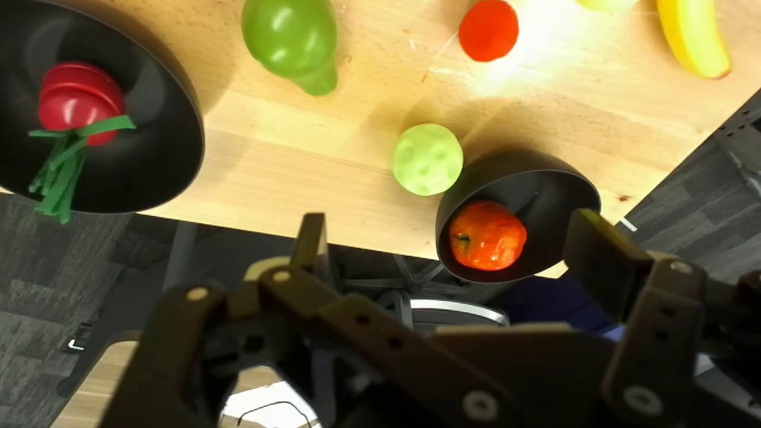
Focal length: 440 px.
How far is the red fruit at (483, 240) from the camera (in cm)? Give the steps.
Real span ≈ 7.2 cm
Edges: (473, 267), (499, 204)
Span in the image = √((499 - 473)² + (267 - 204)²) = 68 px
Depth = focal length · real span / span in the image = 440 · 7.2 / 68 = 46.6 cm
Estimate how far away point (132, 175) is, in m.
0.37
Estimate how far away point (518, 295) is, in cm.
211.4
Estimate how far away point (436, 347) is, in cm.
8.0
